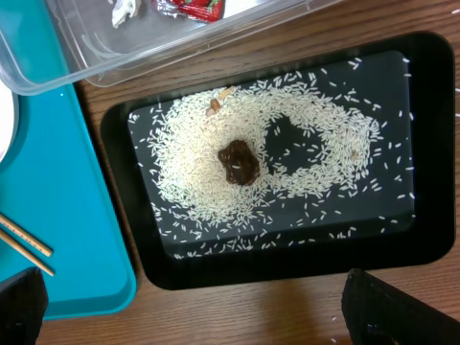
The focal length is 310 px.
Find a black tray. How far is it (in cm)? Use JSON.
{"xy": [425, 192], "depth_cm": 27.1}
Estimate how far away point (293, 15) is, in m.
0.250
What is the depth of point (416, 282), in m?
0.303
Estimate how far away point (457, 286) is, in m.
0.299
